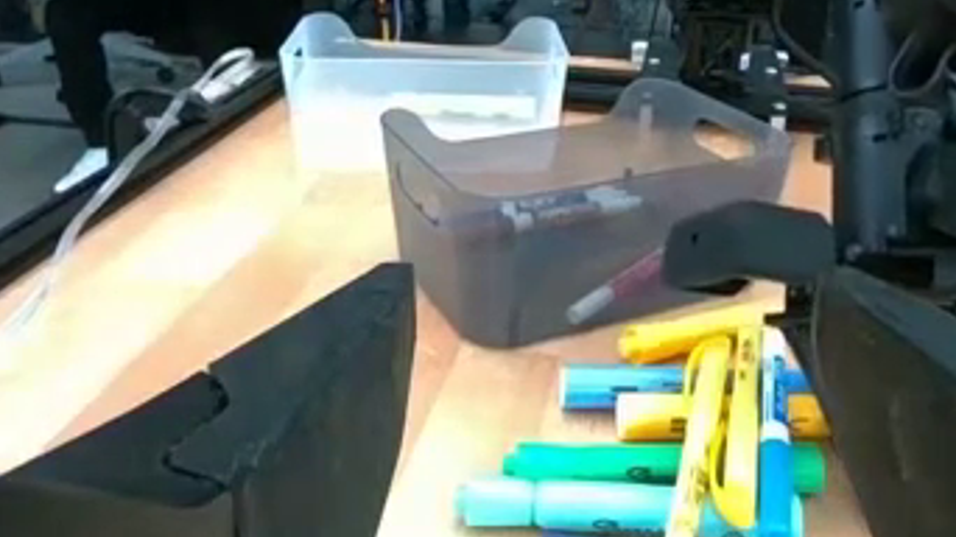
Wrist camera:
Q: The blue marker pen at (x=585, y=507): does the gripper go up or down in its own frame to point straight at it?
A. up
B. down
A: B
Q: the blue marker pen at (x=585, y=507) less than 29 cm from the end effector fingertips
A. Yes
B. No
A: A
